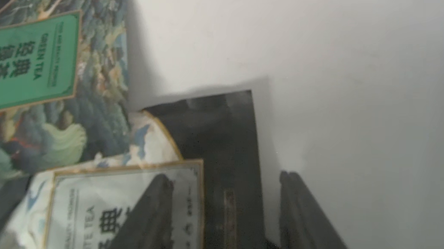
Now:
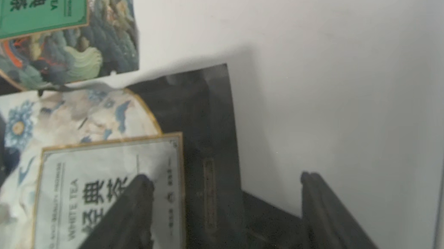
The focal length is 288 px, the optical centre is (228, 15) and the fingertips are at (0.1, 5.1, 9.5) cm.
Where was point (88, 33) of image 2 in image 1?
[72, 106]
